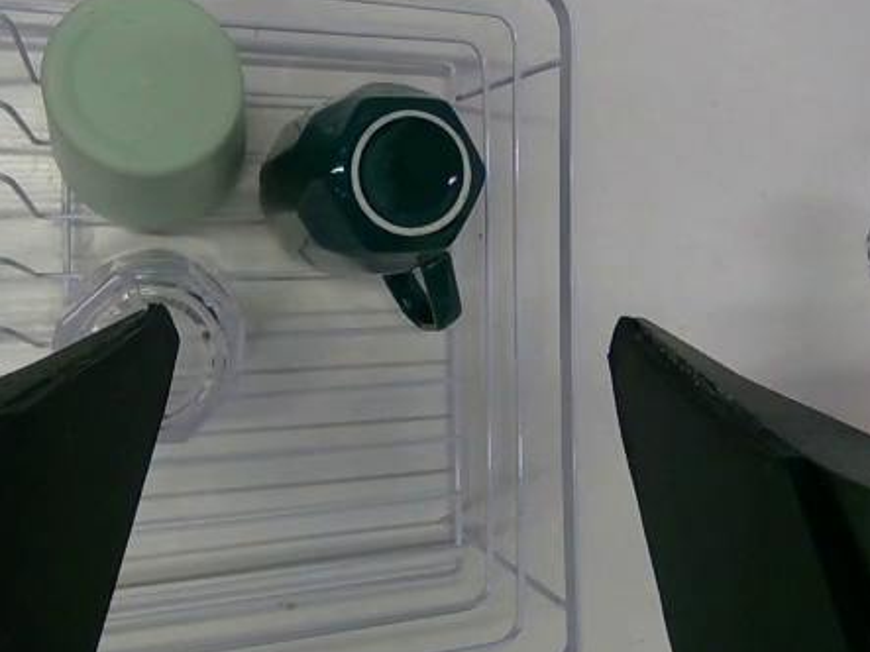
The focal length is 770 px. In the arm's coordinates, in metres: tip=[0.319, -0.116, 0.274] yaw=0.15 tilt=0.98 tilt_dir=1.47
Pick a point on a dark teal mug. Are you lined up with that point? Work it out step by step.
Dark teal mug: pixel (370, 183)
Going straight down, the gripper lands at: (242, 297)
Gap right in the image ≈ 0.030 m
Gap up in the image ≈ 0.044 m
Image right, in the arm's axes = (cos(yaw), sin(yaw)) = (cos(0.15), sin(0.15)) = (0.989, 0.149)
Image up, in the arm's axes = (-sin(yaw), cos(yaw)) = (-0.149, 0.989)
Move = gap right * image right + gap up * image up = 0.030 * (0.989, 0.149) + 0.044 * (-0.149, 0.989) = (0.023, 0.048) m
Target = tip + move = (0.319, -0.116) + (0.023, 0.048) = (0.342, -0.068) m
Length of the move = sqrt(0.023^2 + 0.048^2) = 0.053 m
Lined up (within 0.02 m)? 0.053 >= 0.02, so no
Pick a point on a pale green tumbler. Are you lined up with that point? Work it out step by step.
Pale green tumbler: pixel (142, 85)
Going straight down, the gripper lands at: (242, 297)
Gap right in the image ≈ -0.048 m
Gap up in the image ≈ 0.069 m
Image right, in the arm's axes = (cos(yaw), sin(yaw)) = (cos(0.15), sin(0.15)) = (0.989, 0.149)
Image up, in the arm's axes = (-sin(yaw), cos(yaw)) = (-0.149, 0.989)
Move = gap right * image right + gap up * image up = -0.048 * (0.989, 0.149) + 0.069 * (-0.149, 0.989) = (-0.058, 0.061) m
Target = tip + move = (0.319, -0.116) + (-0.058, 0.061) = (0.261, -0.055) m
Length of the move = sqrt((-0.058)^2 + 0.061^2) = 0.084 m
Lined up (within 0.02 m)? 0.084 >= 0.02, so no
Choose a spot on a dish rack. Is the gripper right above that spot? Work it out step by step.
Dish rack: pixel (360, 523)
Going straight down, the gripper lands at: (242, 297)
Gap right in the image ≈ 0.064 m
Gap up in the image ≈ -0.122 m
Image right, in the arm's axes = (cos(yaw), sin(yaw)) = (cos(0.15), sin(0.15)) = (0.989, 0.149)
Image up, in the arm's axes = (-sin(yaw), cos(yaw)) = (-0.149, 0.989)
Move = gap right * image right + gap up * image up = 0.064 * (0.989, 0.149) + (-0.122) * (-0.149, 0.989) = (0.081, -0.111) m
Target = tip + move = (0.319, -0.116) + (0.081, -0.111) = (0.400, -0.227) m
Length of the move = sqrt(0.081^2 + (-0.111)^2) = 0.137 m
Lined up (within 0.02 m)? 0.137 >= 0.02, so no
